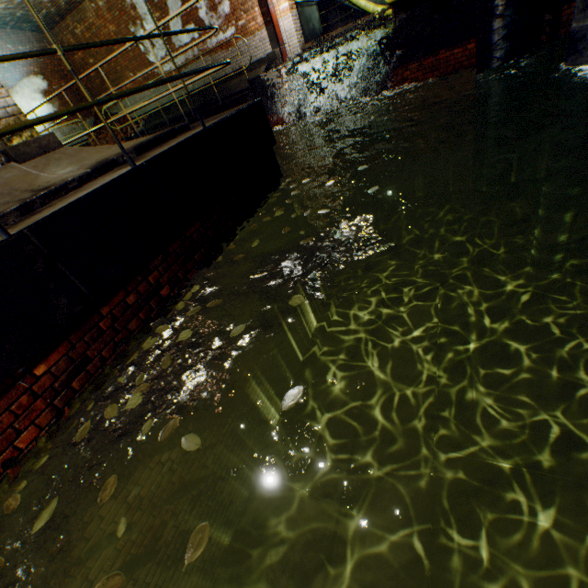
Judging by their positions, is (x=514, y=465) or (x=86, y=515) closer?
(x=86, y=515)

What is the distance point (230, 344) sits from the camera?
13.2 feet

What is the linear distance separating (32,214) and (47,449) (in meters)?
2.03

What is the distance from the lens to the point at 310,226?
11.1 metres

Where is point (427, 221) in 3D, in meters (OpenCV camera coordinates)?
(4.10, -2.21, 9.02)

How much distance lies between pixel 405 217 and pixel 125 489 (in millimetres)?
9476

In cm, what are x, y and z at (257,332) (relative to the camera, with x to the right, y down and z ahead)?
(-57, 60, 459)

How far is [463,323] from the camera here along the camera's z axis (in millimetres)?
6441

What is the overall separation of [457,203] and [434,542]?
8.32 m

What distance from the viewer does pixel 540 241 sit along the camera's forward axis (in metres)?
6.27

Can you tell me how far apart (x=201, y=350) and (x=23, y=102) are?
49.5ft

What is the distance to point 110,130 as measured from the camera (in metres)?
2.65

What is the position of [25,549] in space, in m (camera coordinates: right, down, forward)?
(-1.91, 1.82, 2.09)

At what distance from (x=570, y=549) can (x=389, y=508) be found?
212 centimetres

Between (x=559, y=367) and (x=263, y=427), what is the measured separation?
17.5ft

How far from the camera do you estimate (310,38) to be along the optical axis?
12195 mm

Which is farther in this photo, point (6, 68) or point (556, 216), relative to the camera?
point (6, 68)

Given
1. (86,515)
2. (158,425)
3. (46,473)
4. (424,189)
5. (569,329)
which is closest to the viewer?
(46,473)

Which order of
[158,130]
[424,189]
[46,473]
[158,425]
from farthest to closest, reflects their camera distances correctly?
[158,130] > [424,189] > [158,425] > [46,473]

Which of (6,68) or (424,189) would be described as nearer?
(424,189)

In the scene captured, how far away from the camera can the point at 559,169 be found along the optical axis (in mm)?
5305

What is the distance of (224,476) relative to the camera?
390 cm

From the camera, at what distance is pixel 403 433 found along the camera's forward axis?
501 cm
